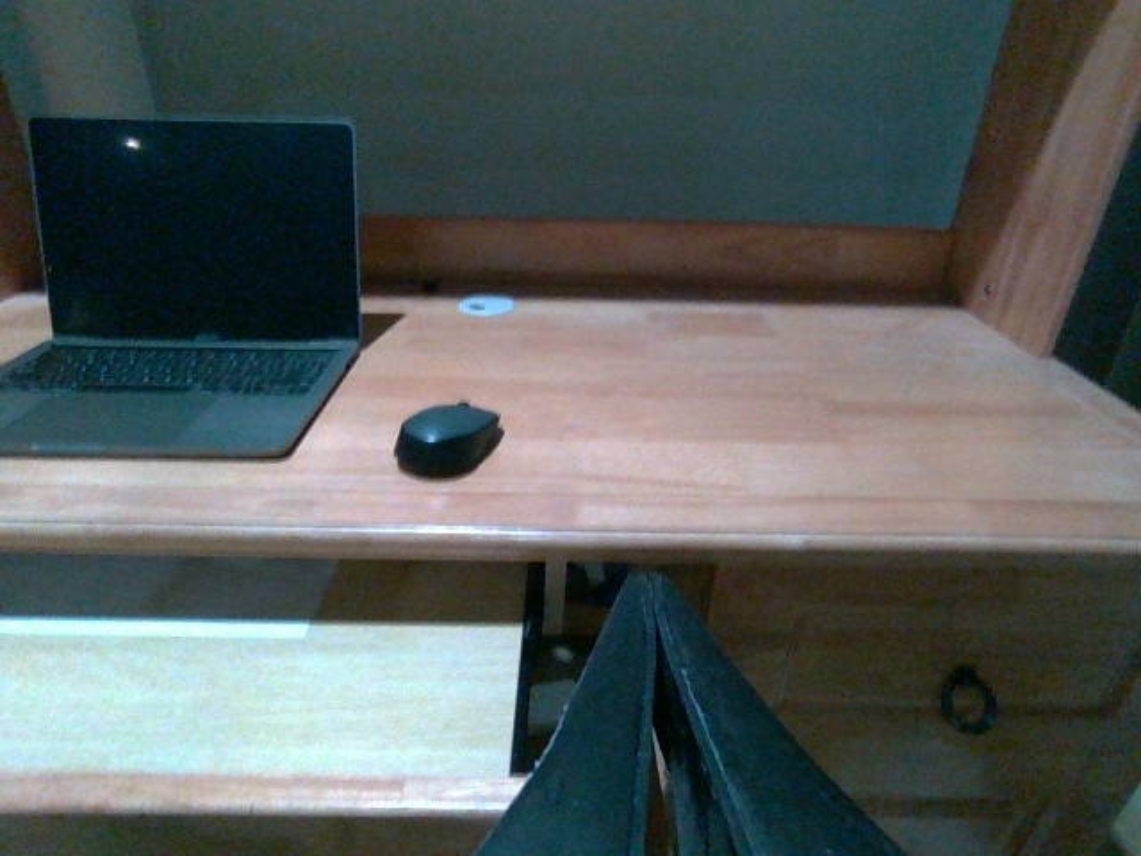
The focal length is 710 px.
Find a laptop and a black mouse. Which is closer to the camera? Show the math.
Laptop: pixel (152, 373), depth ≈ 61.3 cm
Black mouse: pixel (446, 441), depth ≈ 47.5 cm
Depths: 47.5 < 61.3
Closer: black mouse
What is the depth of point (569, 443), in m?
0.53
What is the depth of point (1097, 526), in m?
0.44
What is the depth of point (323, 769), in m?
0.37
